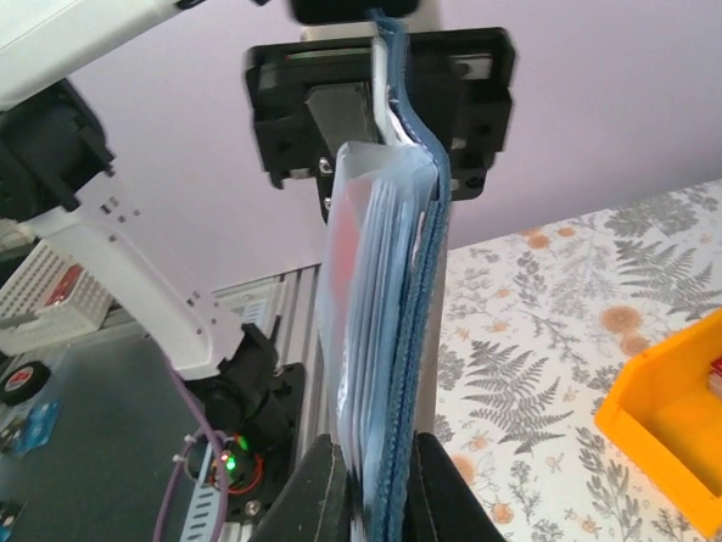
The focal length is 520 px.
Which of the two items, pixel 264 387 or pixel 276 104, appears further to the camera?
pixel 264 387

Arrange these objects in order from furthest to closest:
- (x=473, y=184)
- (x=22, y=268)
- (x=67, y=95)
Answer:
(x=22, y=268), (x=67, y=95), (x=473, y=184)

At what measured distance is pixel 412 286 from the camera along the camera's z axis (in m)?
0.086

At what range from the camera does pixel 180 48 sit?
639mm

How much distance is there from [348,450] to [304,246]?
74.4 centimetres

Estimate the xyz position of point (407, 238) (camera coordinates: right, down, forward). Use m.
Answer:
(0.008, -0.005, 0.088)

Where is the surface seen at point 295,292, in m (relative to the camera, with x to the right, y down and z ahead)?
(-0.100, 0.033, 0.801)

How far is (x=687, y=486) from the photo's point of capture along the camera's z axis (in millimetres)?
377

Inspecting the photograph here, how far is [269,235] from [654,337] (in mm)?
537

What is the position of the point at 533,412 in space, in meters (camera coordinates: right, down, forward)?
(0.171, 0.140, 0.512)

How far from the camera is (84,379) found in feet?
2.639

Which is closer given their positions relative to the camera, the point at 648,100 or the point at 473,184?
the point at 473,184

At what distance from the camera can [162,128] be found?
0.704m

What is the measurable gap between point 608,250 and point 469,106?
1.694 ft

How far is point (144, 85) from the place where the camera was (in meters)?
0.670

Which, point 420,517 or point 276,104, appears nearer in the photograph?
point 420,517

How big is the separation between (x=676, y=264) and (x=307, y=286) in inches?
19.41

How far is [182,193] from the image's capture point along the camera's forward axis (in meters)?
0.764

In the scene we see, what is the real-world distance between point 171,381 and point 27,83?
0.494 meters

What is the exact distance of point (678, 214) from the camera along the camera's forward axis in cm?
65.4

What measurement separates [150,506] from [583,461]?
1.497ft

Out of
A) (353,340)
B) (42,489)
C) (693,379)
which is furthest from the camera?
(42,489)

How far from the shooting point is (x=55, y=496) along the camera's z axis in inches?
25.06
